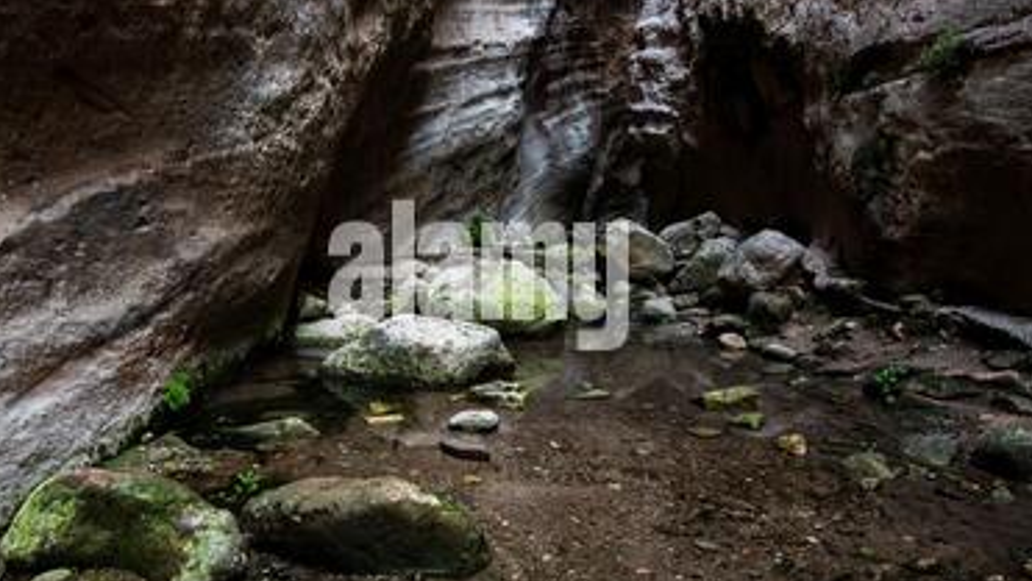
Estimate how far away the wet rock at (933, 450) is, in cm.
491.4
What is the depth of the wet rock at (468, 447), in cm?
484.8
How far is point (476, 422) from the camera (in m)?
5.309
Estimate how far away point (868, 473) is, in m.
4.561
